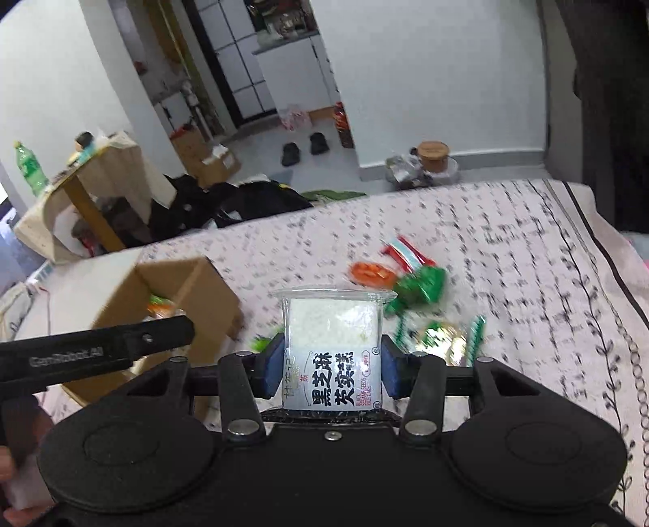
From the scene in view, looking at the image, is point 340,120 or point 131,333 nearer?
point 131,333

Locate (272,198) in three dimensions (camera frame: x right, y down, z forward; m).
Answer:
(-0.243, -0.275, 1.180)

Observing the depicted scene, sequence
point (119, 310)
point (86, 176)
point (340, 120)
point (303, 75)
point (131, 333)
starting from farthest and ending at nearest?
1. point (303, 75)
2. point (340, 120)
3. point (86, 176)
4. point (119, 310)
5. point (131, 333)

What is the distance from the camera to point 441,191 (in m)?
0.402

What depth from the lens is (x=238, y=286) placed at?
41.0 centimetres

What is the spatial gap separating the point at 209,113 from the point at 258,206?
2.345 meters

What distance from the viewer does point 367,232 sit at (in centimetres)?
39.8

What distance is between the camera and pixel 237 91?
2710 millimetres

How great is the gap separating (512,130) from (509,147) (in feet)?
0.292

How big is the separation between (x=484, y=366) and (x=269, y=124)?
119.69 inches

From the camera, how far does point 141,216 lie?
1.207 meters

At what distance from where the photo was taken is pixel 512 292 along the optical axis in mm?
259

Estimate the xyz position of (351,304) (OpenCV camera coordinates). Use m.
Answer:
(0.008, 0.017, 0.135)

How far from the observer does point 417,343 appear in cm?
24.4

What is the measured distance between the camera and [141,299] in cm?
36.2

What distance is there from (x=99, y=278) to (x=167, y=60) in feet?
9.893

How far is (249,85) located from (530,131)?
2.686 meters

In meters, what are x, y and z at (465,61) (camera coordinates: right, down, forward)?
(0.534, -0.830, 0.926)

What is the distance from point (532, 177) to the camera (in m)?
1.111

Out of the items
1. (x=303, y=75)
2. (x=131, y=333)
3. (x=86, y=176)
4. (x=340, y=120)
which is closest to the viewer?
(x=131, y=333)

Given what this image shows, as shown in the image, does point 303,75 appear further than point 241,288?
Yes

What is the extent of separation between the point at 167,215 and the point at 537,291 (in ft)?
4.976

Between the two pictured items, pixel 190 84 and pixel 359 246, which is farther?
pixel 190 84
